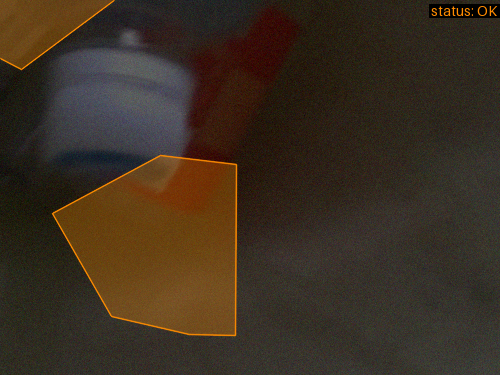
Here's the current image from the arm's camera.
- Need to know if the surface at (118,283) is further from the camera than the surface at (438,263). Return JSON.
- {"answer": true}
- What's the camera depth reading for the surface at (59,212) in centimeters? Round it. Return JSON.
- {"answer_cm": 26}
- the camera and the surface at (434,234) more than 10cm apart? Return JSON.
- {"answer": true}
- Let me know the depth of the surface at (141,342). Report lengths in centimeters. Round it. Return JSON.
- {"answer_cm": 20}
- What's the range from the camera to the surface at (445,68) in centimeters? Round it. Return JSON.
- {"answer_cm": 21}
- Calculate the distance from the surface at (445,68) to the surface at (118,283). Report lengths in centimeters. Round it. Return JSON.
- {"answer_cm": 12}
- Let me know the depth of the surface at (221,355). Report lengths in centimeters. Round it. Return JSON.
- {"answer_cm": 19}
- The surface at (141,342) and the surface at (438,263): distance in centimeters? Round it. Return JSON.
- {"answer_cm": 8}
